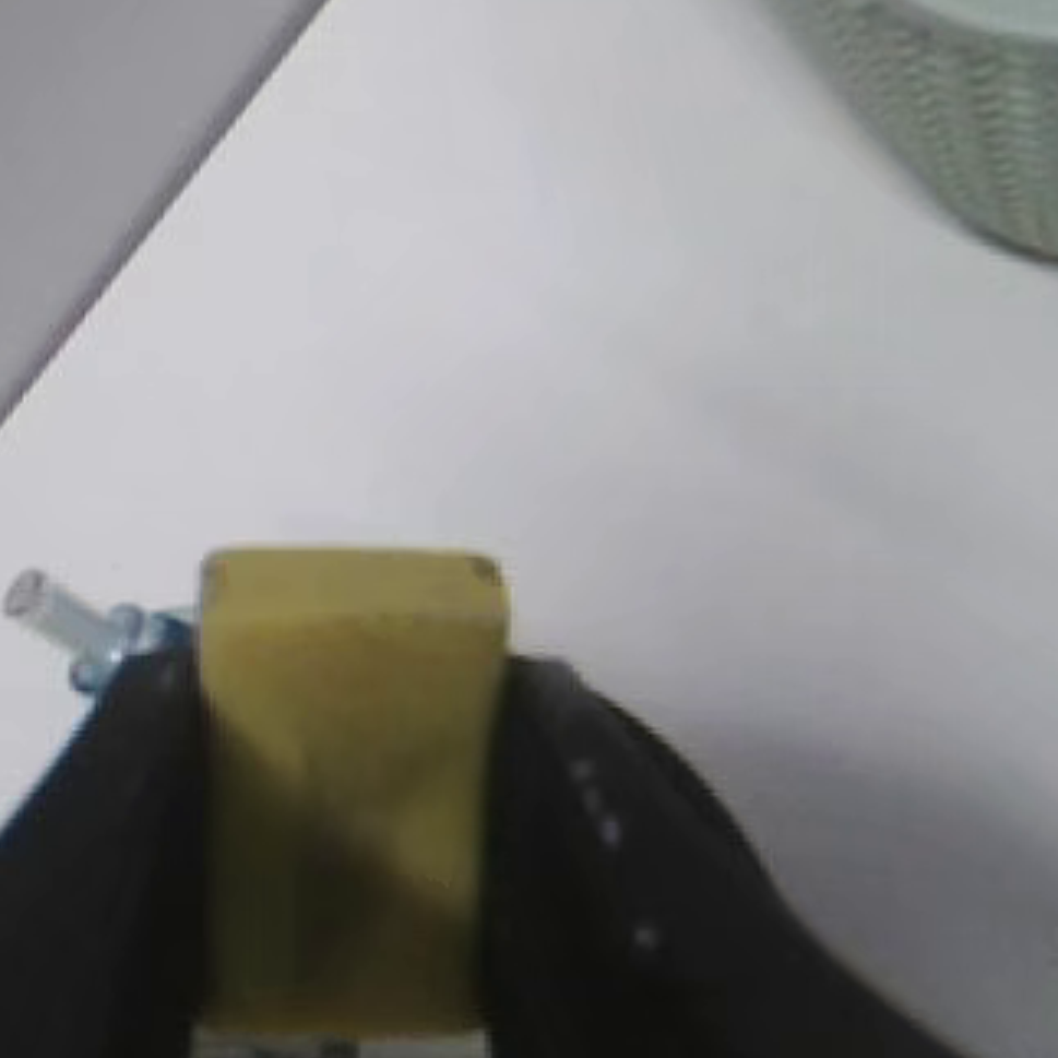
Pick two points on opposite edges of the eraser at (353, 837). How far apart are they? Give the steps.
Physical size ≈ 3.4 cm
Edge pixels: (353, 548), (353, 1039)
Apparent size = 1039 − 548 = 491 px
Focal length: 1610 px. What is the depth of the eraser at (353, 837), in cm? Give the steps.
Distance from the camera = focal length × physical size ÷ apparent size = 1610 × 3.4 ÷ 491 = 11.1 cm
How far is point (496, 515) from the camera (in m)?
0.29
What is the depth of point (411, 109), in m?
0.33
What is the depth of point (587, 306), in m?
0.30
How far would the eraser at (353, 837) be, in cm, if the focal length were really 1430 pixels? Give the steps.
Distance from the camera = focal length × physical size ÷ apparent size = 1430 × 3.4 ÷ 491 = 9.9 cm
